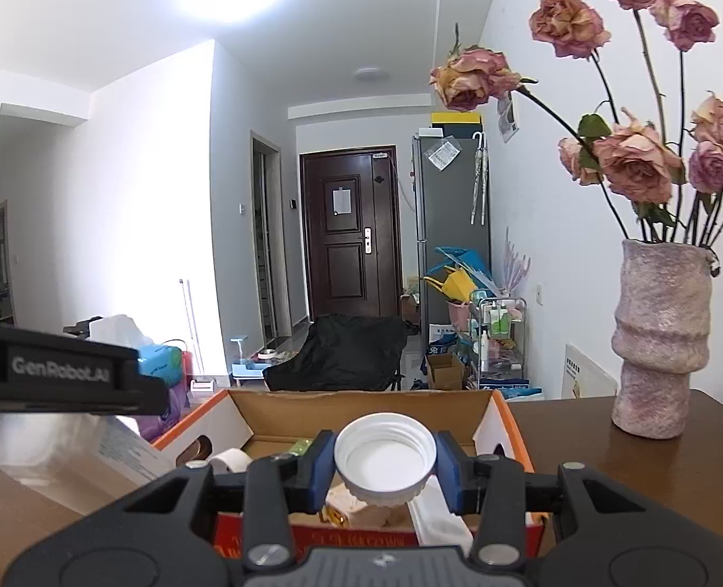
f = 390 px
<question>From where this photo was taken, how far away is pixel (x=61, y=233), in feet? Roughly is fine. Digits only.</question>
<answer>9</answer>
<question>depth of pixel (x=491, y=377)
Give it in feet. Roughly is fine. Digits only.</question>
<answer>6</answer>
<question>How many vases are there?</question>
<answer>There is one vase.</answer>
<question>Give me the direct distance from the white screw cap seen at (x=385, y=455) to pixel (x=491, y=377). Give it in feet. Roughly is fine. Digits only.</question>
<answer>6</answer>
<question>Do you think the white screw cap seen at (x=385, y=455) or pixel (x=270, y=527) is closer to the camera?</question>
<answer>pixel (x=270, y=527)</answer>
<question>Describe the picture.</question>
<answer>A gripper holds a round white cap over an open cardboard box on a brown table, with a vase of dried pink roses to the right and a dark door in the background.</answer>
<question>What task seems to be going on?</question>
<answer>Handling items at a cardboard box</answer>
